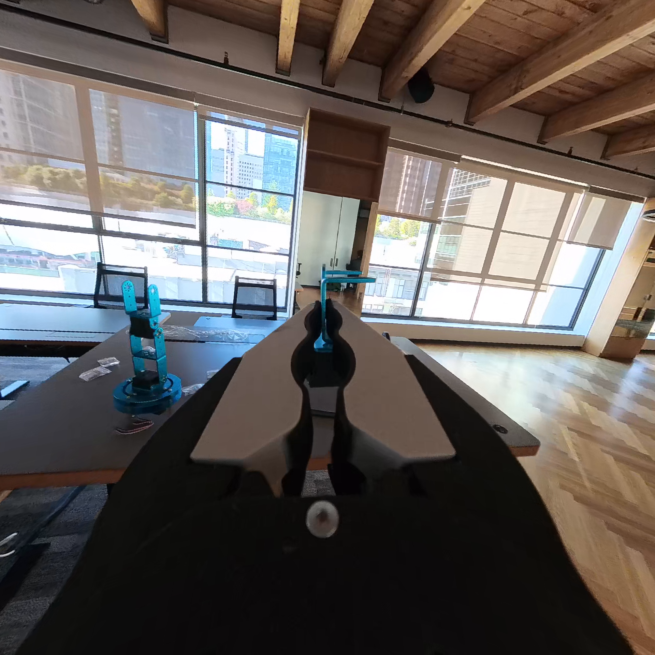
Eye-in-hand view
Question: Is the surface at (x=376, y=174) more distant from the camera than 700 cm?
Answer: No.

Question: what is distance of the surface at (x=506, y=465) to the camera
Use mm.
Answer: 63

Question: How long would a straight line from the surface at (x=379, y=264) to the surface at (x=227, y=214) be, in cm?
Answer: 233.6

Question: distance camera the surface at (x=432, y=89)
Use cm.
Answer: 311.2

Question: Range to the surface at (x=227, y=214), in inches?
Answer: 145.7

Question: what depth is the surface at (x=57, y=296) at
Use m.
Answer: 3.554

